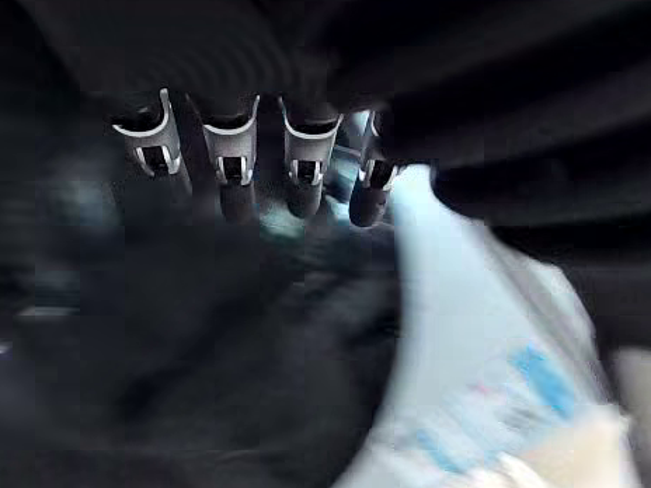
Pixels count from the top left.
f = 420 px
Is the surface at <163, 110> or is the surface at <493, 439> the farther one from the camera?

the surface at <493, 439>

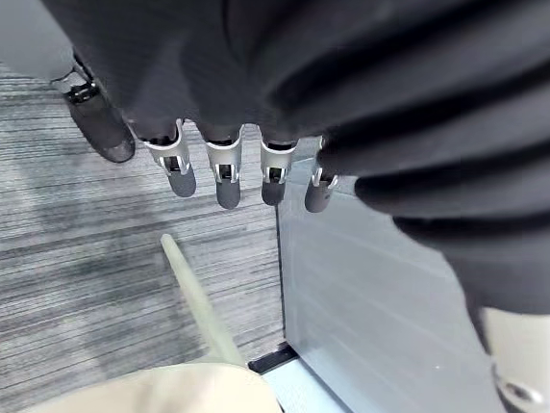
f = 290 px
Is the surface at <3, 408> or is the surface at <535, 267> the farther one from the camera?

the surface at <3, 408>

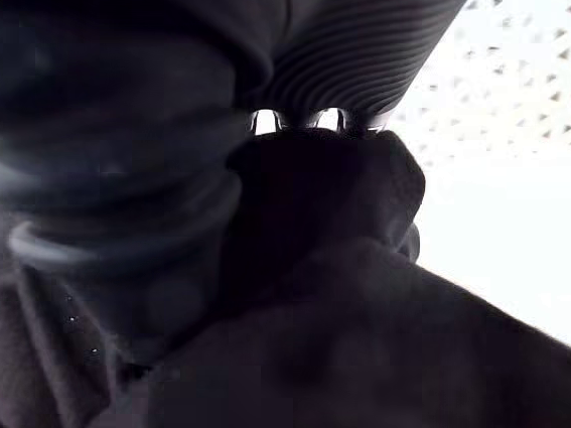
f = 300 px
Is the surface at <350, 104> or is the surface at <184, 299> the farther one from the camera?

the surface at <350, 104>

